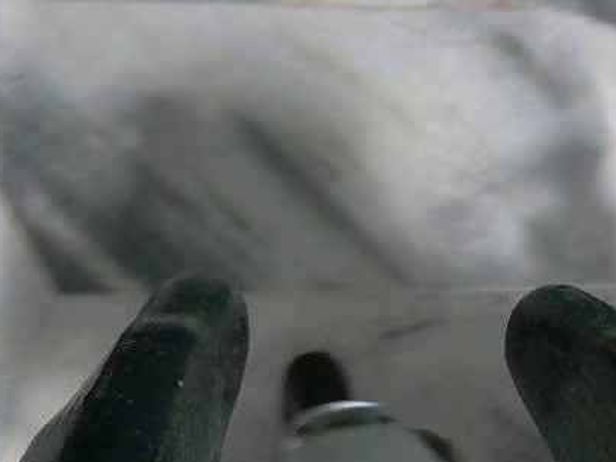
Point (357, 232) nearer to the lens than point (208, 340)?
No
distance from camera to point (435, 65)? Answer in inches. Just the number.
27.2
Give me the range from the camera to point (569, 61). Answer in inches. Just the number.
27.8
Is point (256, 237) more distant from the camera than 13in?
Yes
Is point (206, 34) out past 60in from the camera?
No
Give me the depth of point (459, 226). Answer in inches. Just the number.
26.5
